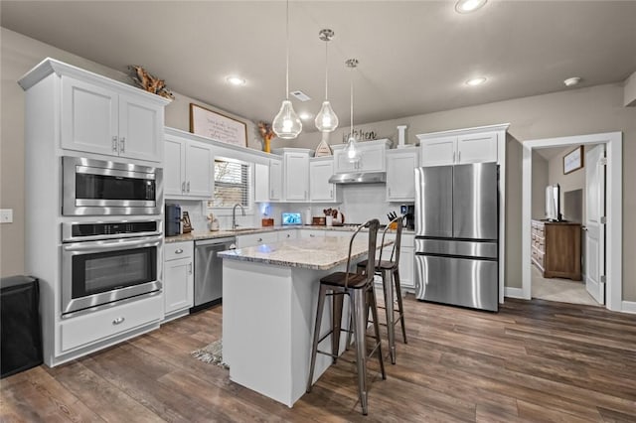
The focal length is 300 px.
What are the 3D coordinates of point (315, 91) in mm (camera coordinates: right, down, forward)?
(-32, -1556, 3863)

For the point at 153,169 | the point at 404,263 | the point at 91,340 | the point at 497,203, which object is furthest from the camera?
the point at 404,263

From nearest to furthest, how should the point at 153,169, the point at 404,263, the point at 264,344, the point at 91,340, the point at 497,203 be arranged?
the point at 264,344 < the point at 91,340 < the point at 153,169 < the point at 497,203 < the point at 404,263

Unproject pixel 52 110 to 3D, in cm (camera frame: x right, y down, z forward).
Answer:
(-208, -79, 232)

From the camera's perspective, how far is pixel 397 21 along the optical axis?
2404 mm

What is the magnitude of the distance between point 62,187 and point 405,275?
3.99m

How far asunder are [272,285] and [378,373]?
3.62 feet

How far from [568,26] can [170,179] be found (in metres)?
4.14

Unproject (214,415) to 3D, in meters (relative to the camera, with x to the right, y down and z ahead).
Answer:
(-0.62, 1.22, 1.78)

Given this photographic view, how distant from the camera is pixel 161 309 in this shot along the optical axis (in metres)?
3.02

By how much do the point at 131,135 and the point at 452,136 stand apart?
3.84 m

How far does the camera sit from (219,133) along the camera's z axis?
4.50m

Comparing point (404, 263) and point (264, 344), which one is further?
point (404, 263)

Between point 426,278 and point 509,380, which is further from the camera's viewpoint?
point 426,278

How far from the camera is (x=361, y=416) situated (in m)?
1.78

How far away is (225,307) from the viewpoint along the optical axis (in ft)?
7.07

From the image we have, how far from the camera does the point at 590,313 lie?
140 inches

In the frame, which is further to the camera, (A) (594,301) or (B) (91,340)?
(A) (594,301)

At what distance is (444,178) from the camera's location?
150 inches

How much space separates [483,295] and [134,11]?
4489mm

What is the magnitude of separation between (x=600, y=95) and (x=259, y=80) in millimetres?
4222

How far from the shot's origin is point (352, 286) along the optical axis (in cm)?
189

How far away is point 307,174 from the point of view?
5398 mm
